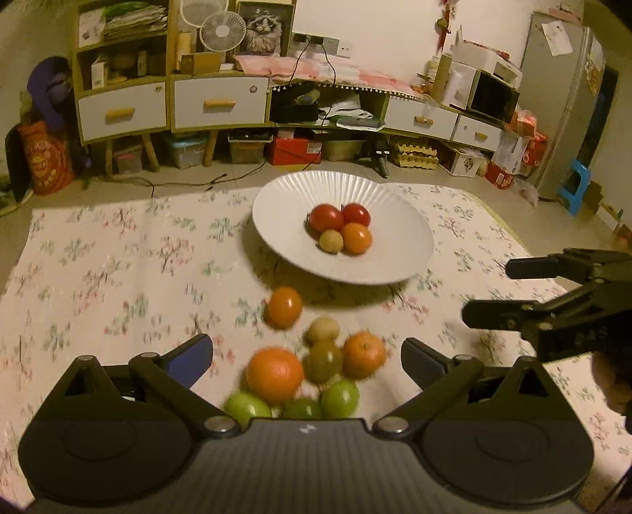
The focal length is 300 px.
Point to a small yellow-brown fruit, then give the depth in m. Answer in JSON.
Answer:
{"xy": [330, 241], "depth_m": 0.312}

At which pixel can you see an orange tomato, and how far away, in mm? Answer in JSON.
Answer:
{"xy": [282, 308], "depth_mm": 245}

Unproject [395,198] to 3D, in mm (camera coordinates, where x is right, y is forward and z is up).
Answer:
(119, 376, 98)

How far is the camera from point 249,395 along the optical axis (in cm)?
18.5

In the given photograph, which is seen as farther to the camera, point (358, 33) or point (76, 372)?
point (358, 33)

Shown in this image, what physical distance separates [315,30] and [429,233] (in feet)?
4.22

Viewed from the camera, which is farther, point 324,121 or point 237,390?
point 324,121

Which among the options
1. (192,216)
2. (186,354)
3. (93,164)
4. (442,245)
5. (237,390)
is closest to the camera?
(186,354)

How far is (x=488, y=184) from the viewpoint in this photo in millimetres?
1584

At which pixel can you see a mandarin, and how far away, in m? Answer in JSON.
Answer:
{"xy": [363, 354], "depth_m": 0.217}

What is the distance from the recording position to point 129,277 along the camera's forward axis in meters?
0.26

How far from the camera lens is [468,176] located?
5.113 feet

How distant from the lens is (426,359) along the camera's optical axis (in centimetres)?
10.8

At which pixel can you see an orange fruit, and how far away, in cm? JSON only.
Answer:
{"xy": [356, 238], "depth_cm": 31.7}

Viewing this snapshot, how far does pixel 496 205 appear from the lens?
137.1cm

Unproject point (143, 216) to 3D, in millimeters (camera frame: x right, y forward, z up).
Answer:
(-207, 328, 68)

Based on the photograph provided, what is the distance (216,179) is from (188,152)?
18.5 centimetres

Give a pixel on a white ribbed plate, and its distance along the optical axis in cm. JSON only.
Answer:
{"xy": [276, 198], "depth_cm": 34.0}

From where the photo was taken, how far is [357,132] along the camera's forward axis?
48.92 inches

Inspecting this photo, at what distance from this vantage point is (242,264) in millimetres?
297

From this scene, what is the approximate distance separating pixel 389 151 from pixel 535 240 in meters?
0.92

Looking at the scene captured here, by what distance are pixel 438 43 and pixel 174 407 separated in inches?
74.92
